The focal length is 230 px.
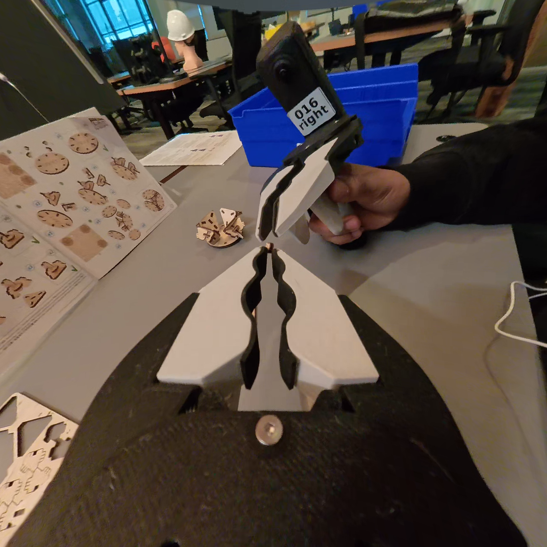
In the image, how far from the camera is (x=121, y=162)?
0.351m

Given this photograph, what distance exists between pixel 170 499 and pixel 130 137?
4777mm

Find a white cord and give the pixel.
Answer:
(497,325)

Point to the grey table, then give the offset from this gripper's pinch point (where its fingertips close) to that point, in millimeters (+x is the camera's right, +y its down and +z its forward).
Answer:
(142, 284), offset (-170, 28, 144)

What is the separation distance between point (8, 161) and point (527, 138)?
0.551 metres

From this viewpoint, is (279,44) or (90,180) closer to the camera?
(279,44)

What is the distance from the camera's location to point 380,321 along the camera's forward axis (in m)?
0.209

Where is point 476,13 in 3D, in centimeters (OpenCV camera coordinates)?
(128.2, -164.0, 144.9)

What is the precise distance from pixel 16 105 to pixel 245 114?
0.969 feet

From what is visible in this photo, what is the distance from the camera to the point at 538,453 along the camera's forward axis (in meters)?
0.137

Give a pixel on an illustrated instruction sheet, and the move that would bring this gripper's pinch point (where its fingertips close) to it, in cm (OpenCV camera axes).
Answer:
(73, 200), offset (-26.0, -8.0, 14.6)

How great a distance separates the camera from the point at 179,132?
263.8 centimetres

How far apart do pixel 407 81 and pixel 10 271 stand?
2.165ft

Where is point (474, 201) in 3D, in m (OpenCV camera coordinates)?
(0.213, -0.077, 0.243)

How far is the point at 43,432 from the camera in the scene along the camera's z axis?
0.624 ft

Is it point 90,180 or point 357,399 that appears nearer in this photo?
point 357,399

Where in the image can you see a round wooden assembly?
(220,229)

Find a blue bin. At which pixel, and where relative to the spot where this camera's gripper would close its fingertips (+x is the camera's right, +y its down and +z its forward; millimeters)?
(379,118), offset (147, -201, 167)

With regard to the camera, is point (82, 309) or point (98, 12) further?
point (98, 12)

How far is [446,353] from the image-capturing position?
0.595 feet

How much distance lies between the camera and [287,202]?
0.150 m

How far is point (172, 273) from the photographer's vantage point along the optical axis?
11.86 inches
